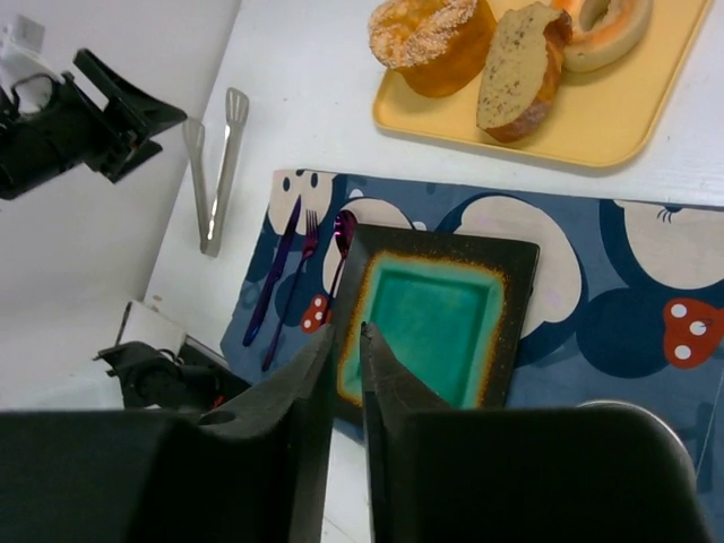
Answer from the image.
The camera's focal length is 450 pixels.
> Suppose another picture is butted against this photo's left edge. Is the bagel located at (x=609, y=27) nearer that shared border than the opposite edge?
no
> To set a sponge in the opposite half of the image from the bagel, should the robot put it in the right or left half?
left
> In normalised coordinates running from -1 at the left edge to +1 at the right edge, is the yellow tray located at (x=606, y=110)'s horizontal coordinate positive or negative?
positive
